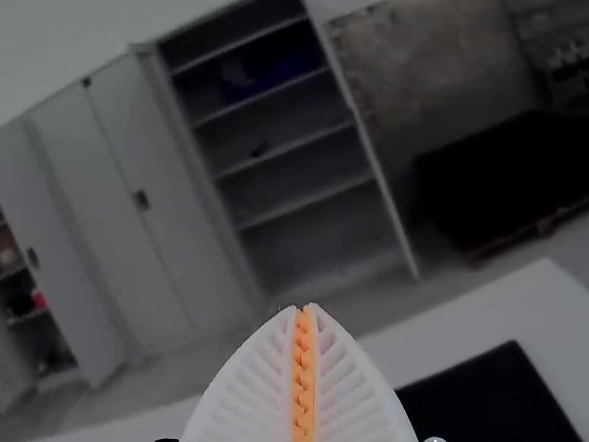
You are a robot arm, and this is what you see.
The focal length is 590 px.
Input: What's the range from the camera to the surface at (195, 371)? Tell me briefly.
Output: About 3.39 m from the camera.
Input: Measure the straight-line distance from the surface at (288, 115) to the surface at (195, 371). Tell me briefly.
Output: Just about 1.74 m.
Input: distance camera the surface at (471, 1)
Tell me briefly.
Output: 3.75 m, roughly.
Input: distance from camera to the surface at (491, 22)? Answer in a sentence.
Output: That's 3.78 m.
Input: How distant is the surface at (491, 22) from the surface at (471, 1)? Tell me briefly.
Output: 0.21 m
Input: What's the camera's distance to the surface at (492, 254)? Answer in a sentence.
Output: I'd estimate 3.22 m.
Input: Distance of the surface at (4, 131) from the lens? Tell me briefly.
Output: Roughly 3.36 m.
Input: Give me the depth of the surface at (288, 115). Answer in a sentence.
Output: I'd say 3.80 m.
